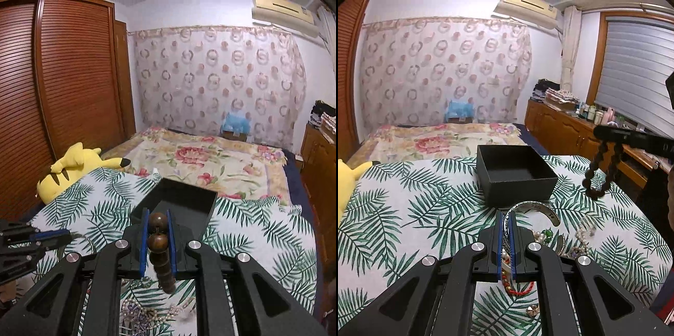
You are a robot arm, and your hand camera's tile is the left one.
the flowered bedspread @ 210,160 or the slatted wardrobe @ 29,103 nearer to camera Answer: That's the slatted wardrobe.
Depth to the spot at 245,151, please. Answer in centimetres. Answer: Looks like 119.8 centimetres.
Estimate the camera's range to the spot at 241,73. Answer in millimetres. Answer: It's roughly 1546 millimetres from the lens.
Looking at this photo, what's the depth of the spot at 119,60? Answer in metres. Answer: Maybe 1.154 metres.
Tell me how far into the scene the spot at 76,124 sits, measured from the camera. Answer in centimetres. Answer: Its depth is about 96.1 centimetres.
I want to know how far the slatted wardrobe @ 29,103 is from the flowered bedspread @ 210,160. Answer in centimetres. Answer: I'd say 126.2 centimetres.
